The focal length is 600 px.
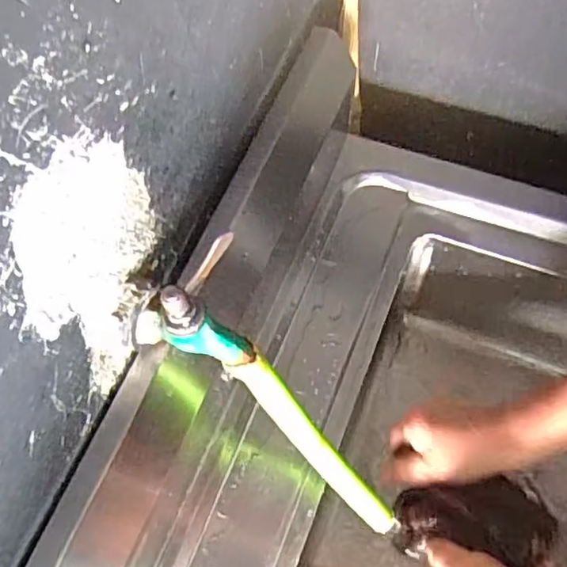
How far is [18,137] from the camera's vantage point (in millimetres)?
210

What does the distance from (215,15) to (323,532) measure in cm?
46.7

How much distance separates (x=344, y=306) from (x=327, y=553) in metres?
0.252

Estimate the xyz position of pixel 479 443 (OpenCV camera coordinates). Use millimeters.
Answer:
(146, 120, 446)

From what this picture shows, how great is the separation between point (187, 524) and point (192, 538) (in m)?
0.010

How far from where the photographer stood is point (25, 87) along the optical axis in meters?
0.205

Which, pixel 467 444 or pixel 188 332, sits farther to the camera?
pixel 467 444

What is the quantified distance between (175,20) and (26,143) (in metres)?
0.112

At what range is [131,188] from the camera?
0.983 feet

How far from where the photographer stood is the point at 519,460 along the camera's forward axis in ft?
1.432

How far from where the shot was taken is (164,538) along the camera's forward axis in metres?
0.415

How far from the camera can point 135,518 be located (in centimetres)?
53.6

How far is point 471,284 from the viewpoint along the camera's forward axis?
578 millimetres

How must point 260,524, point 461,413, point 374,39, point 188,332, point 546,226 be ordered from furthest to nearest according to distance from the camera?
point 374,39
point 546,226
point 461,413
point 260,524
point 188,332

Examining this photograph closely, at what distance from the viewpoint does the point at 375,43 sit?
59.3 centimetres

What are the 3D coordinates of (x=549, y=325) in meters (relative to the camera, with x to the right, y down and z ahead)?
(0.262, 0.041, 0.590)

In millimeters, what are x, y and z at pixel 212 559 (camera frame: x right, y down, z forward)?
(-49, 190, 412)

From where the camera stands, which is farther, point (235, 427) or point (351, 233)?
point (351, 233)

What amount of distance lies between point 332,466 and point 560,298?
0.282m

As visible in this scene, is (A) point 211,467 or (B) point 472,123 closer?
(A) point 211,467

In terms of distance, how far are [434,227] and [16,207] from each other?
15.15 inches

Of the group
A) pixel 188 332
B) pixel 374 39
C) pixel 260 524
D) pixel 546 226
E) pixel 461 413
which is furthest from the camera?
pixel 374 39

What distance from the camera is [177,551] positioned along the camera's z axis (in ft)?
1.354
